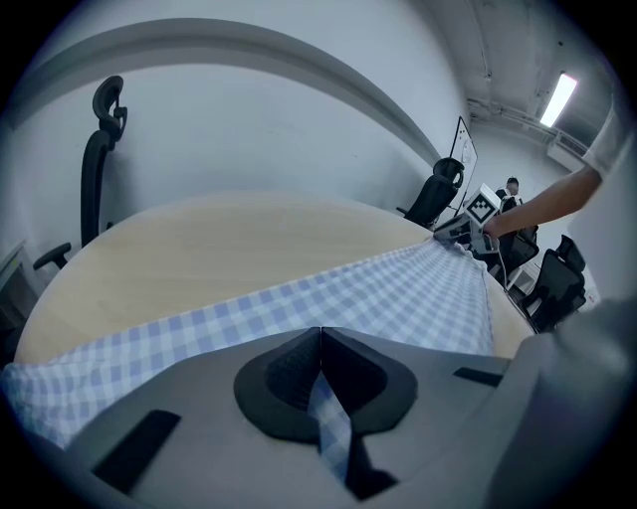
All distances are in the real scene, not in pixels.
est. distance point (x=453, y=205) to point (x=408, y=169): 835 mm
depth of point (x=408, y=169): 1560 mm
closer to camera (point (x=375, y=330) vs point (x=359, y=364)): Point (x=359, y=364)
